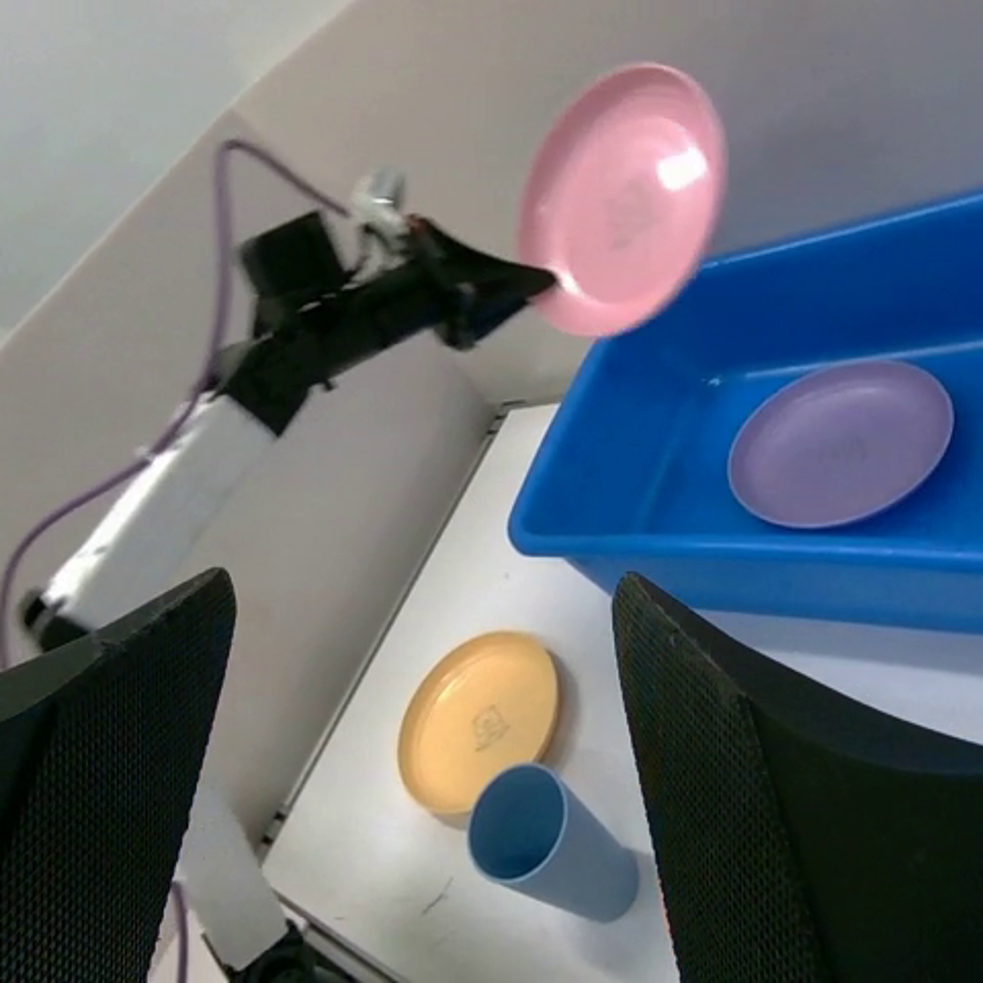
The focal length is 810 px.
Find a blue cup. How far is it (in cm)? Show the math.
Position in the image: (537, 809)
Opposite edges: (486, 790), (611, 919)
Size in the image = sqrt((611 - 486)^2 + (919 - 790)^2) = 180 px
Physical size ≈ 13.5 cm
Depth = focal length * physical size / size in the image = 810 * 13.5 / 180 = 60.8 cm
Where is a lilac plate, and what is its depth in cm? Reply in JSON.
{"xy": [850, 439], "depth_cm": 74.7}
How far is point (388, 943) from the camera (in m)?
0.727
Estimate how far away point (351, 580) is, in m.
1.067
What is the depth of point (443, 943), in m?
0.691
